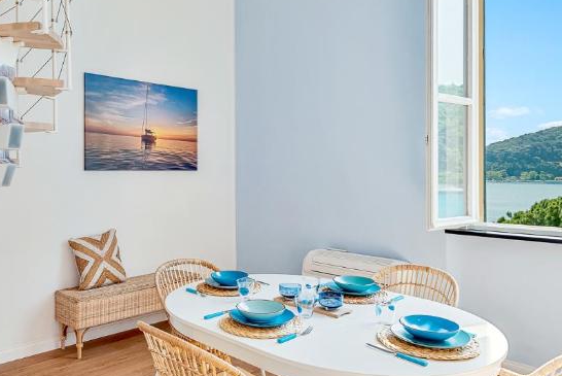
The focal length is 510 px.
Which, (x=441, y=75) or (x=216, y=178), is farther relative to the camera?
(x=216, y=178)

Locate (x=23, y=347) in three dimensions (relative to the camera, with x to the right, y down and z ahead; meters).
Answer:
(-1.80, 1.11, 3.39)

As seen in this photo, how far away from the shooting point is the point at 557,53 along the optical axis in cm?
348

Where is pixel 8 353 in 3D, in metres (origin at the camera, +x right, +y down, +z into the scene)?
(-1.87, 1.14, 3.31)

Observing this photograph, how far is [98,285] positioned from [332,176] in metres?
2.01

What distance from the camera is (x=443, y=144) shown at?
338 cm

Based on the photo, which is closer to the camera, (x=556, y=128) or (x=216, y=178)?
(x=556, y=128)

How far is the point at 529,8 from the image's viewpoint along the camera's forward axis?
3566mm

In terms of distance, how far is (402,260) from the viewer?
3813mm

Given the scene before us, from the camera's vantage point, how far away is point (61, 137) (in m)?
3.54

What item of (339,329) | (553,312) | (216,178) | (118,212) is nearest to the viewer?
(339,329)

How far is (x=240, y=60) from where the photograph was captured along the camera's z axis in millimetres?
4831

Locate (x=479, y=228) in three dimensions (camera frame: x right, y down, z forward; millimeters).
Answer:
(1306, 265, 3646)

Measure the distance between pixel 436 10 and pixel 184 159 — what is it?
2317mm

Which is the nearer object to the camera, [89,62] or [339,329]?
[339,329]

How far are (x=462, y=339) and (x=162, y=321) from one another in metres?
3.02

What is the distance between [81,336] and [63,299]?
290mm

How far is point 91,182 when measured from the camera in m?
3.75

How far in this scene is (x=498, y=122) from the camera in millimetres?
3699

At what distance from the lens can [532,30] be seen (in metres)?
3.56

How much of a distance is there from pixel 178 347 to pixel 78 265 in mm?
2211

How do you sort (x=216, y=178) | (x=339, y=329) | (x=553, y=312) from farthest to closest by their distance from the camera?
1. (x=216, y=178)
2. (x=553, y=312)
3. (x=339, y=329)

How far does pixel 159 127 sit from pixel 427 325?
2932 mm
